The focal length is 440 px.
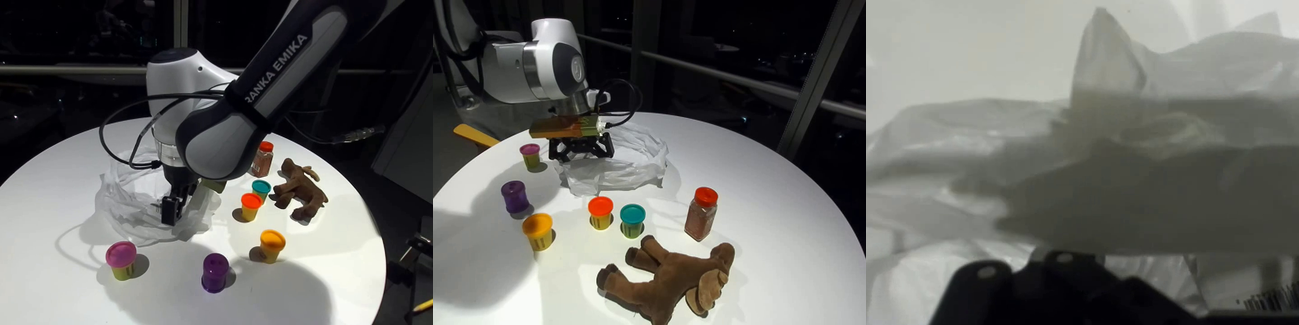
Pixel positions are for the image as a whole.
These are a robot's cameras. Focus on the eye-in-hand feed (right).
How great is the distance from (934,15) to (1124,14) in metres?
0.076

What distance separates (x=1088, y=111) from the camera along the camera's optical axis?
181mm

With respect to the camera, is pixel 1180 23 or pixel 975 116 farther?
pixel 975 116

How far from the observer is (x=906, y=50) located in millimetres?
191

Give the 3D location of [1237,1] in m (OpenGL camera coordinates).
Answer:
(0.057, 0.060, -0.156)

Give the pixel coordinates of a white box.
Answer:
(1282,296)

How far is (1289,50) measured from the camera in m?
0.159

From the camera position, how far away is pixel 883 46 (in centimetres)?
19.2

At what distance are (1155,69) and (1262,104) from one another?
0.044 m

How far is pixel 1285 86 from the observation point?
15.9cm

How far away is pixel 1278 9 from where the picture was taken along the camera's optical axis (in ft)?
0.500

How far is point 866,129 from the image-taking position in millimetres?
211

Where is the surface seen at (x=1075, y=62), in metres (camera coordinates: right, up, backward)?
(-0.003, 0.040, -0.177)

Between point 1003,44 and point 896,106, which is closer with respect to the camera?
point 1003,44

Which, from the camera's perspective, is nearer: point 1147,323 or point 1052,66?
point 1147,323

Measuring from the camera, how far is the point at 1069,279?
0.354 feet

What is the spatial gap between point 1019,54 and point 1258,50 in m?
0.095
